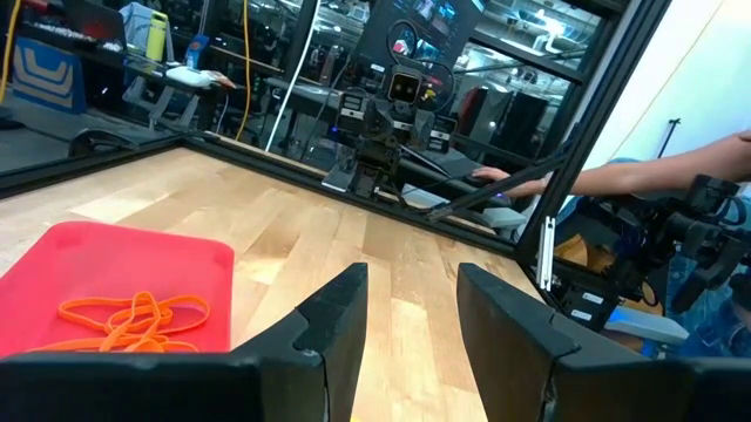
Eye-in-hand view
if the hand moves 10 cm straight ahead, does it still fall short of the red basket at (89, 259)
Yes.
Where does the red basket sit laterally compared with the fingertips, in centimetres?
Left 23.7 cm.
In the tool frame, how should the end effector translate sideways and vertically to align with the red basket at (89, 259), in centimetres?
Left 23.7 cm, down 7.8 cm.
